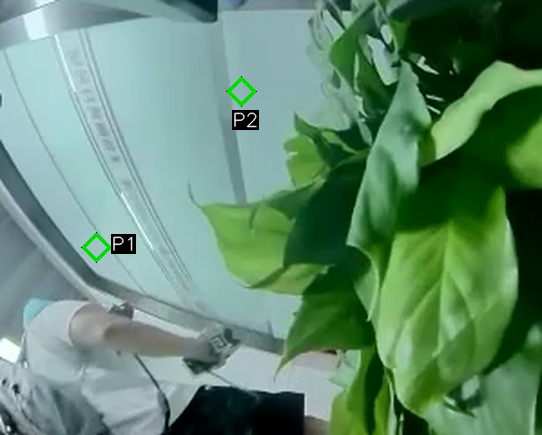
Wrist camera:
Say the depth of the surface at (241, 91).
Looks like 25.1in.
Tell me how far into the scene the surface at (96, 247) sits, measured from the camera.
About 74.7in from the camera.
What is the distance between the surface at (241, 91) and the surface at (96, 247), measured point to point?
approx 71.7in
